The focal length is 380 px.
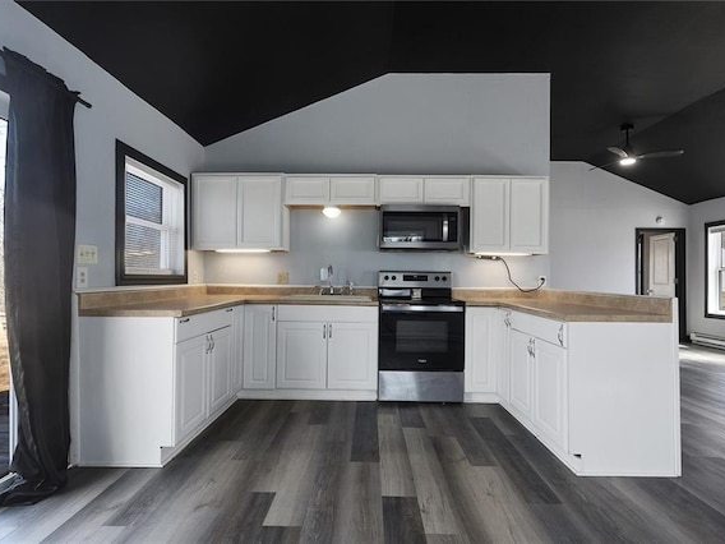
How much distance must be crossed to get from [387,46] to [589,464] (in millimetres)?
3500

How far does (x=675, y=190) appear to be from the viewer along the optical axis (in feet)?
19.9

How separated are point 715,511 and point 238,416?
9.44ft

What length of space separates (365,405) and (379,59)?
10.3 feet

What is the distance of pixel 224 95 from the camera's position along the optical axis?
323 cm

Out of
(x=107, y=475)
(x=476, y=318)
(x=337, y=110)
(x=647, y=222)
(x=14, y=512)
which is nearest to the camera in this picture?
(x=14, y=512)

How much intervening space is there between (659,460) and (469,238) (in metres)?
2.12

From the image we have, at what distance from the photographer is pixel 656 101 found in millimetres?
4047

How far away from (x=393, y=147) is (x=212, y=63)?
1.80 metres

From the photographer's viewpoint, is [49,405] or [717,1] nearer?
[49,405]

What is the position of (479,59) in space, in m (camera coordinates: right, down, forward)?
(1.11, -2.02, 3.57)

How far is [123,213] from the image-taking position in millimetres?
2666

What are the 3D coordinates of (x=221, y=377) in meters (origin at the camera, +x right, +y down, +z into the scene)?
(-1.05, 0.79, 2.86)

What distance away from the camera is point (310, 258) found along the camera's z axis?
3.89 m

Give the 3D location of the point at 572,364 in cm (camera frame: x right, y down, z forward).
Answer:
(119, 52, 212)

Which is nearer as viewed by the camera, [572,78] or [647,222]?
[572,78]

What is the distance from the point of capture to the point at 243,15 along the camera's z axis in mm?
2502

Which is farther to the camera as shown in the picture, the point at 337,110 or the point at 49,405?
the point at 337,110

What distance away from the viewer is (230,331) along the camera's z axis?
305 cm

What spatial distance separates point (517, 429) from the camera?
8.87 ft

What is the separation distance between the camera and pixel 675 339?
2.06 meters

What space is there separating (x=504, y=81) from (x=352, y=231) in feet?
7.12

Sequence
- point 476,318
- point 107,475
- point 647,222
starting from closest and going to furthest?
1. point 107,475
2. point 476,318
3. point 647,222
